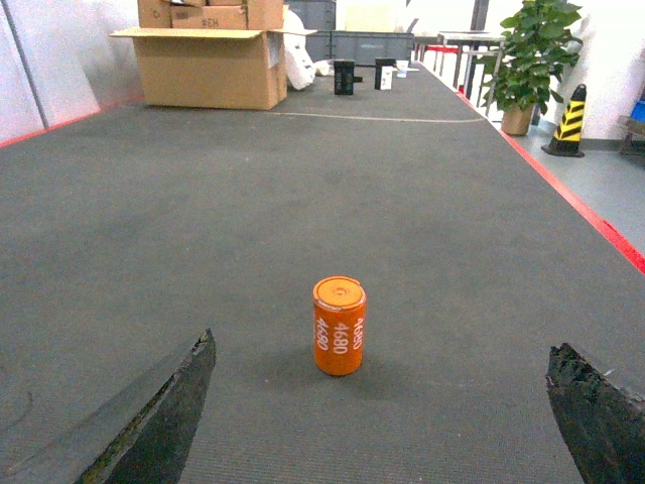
Along the gripper's axis, how far is the orange cap ahead of the jaws?
a) 0.098 m
b) 0.052 m
c) 0.182 m
d) 0.340 m
c
